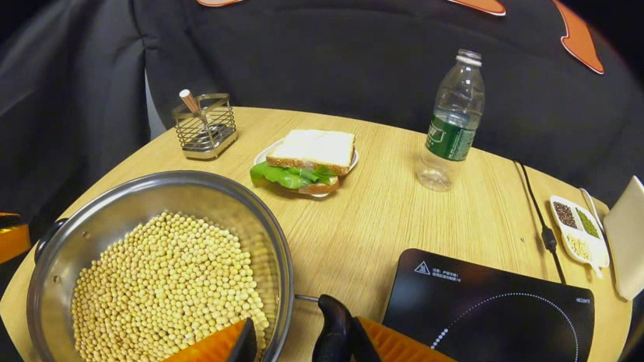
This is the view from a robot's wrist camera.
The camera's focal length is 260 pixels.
Find out if the desk at (376,203) is farther than 200 millimeters from the camera
Reply YES or NO. YES
What's the z-distance of the cooktop at (492,311) from the camera? 132 millimeters
Say which is more distant from the camera: the pot at (112,217) or the sandwich at (311,155). the sandwich
Can you see whether the bottle at (453,120) or point (502,158) is farther from the camera? point (502,158)
If you measured from the camera, would point (505,201) or point (460,310) be closer? point (460,310)
I need the actual distance from the pot at (112,217) to the cooktop at (492,311), not the on-screen one. 376 millimeters
